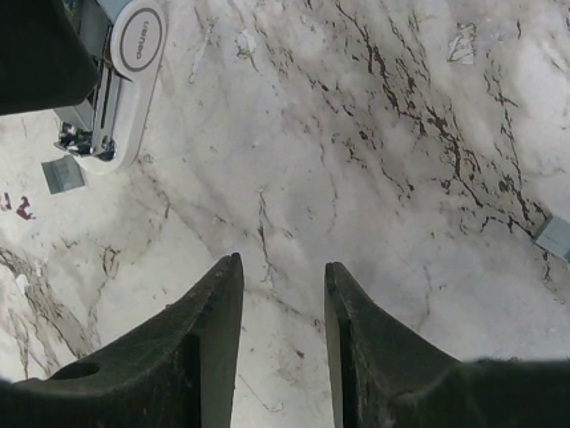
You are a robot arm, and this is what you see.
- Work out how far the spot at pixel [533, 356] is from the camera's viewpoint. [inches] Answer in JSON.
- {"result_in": 6.3}
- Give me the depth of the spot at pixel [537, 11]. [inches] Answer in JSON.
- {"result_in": 5.5}
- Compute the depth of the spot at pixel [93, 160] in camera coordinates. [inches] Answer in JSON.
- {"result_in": 7.4}
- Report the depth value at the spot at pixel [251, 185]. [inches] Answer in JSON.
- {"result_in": 7.2}
